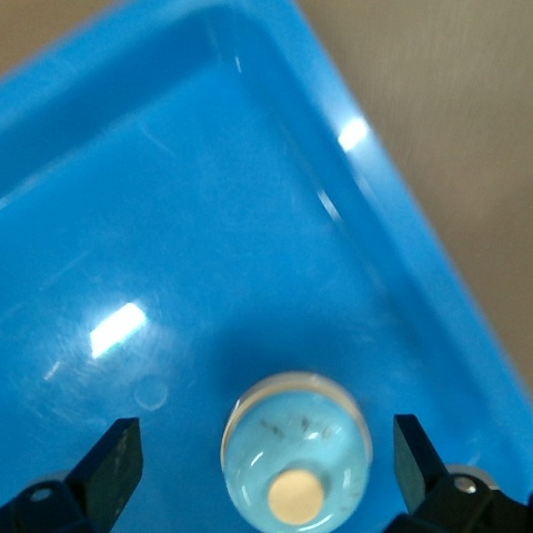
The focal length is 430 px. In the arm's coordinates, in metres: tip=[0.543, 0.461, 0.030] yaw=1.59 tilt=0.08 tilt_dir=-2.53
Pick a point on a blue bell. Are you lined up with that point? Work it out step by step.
Blue bell: at (295, 451)
Going straight down, the gripper lands at: (267, 424)
Offset right in the image ≈ 0.011 m
Offset up in the image ≈ -0.006 m
Image right, in the arm's axes = (cos(yaw), sin(yaw)) = (cos(1.59), sin(1.59)) = (-0.019, 1.000)
Image up, in the arm's axes = (-sin(yaw), cos(yaw)) = (-1.000, -0.019)
Move = offset right × image right + offset up × image up = 0.011 × (-0.019, 1.000) + (-0.006) × (-1.000, -0.019) = (0.006, 0.011) m
Target = tip + move = (0.543, 0.461) + (0.006, 0.011) = (0.549, 0.472) m
Distance to move = √(0.006² + 0.011²) = 0.013 m
Lined up (within 0.02 m)? 0.013 < 0.02, so yes
